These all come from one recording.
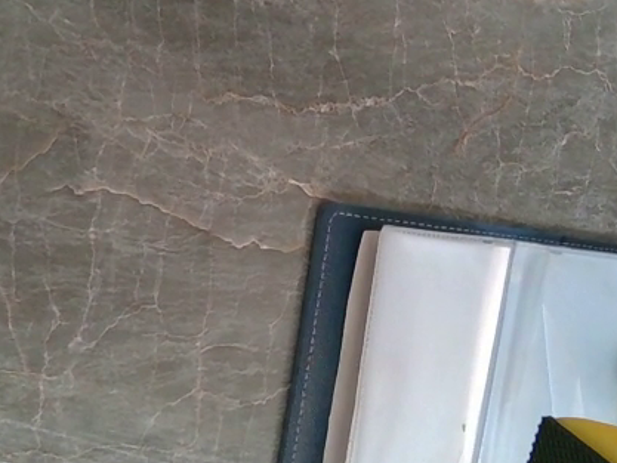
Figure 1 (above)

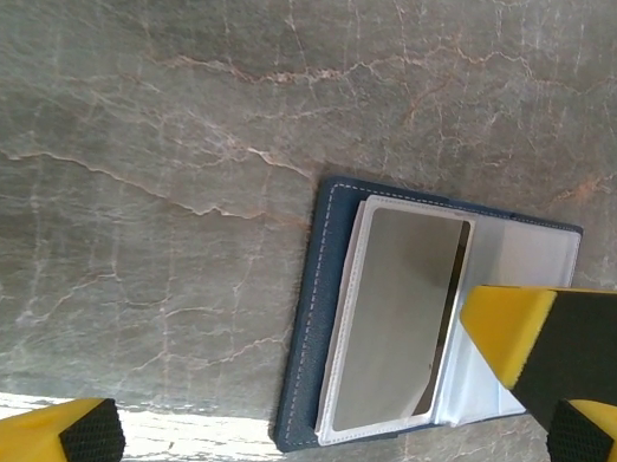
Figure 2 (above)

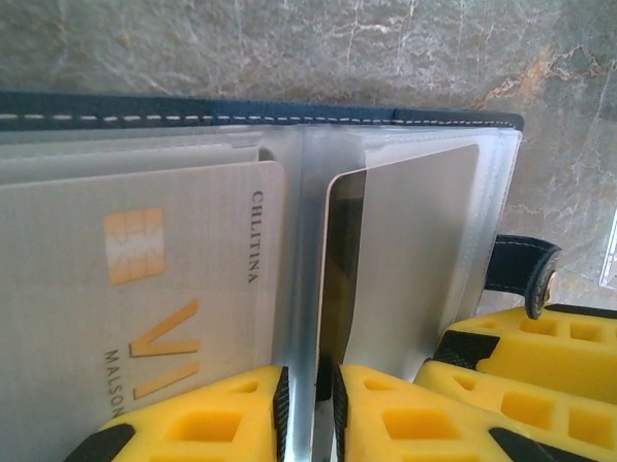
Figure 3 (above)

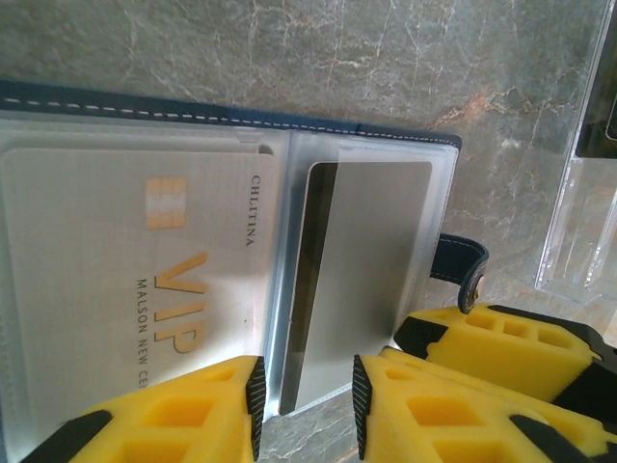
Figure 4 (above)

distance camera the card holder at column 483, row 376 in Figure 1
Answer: ~8.3 inches
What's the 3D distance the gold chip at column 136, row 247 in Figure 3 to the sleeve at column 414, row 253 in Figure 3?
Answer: ~2.6 inches
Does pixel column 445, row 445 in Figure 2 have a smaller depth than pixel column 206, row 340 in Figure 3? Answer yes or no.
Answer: no
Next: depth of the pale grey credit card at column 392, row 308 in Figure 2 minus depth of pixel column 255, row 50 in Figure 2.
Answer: ~1.3 inches
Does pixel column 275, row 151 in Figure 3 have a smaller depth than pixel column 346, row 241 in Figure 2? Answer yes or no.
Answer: yes
